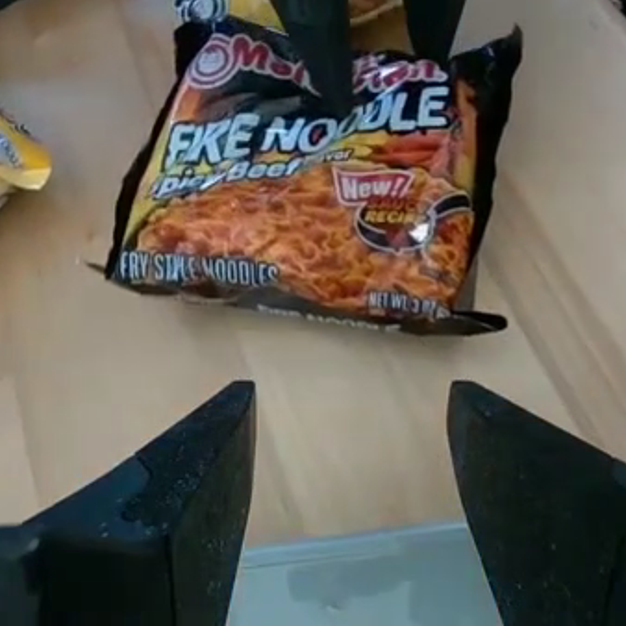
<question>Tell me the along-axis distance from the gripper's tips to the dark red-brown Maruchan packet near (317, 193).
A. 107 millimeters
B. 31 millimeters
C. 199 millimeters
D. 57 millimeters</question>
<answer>A.</answer>
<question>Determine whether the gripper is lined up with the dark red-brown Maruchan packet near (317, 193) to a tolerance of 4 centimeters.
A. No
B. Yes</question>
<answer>B.</answer>
